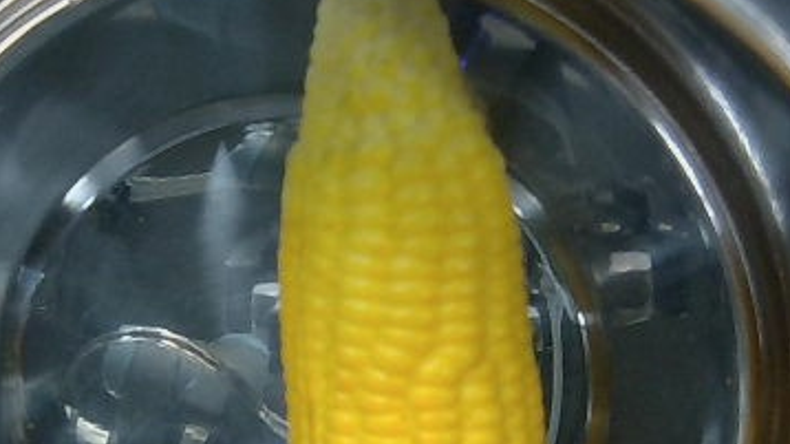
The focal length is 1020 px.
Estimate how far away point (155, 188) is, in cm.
22.0
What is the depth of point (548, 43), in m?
0.198
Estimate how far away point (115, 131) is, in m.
0.216
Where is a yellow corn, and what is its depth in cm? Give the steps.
Position in the image: (411, 361)
Opposite edges: (287, 388), (535, 364)
Apparent size = √((535 - 287)² + (388 - 364)²) = 249 px
Physical size ≈ 4.4 cm
Distance from the camera = focal length · physical size / apparent size = 1020 · 4.4 / 249 = 18.0 cm
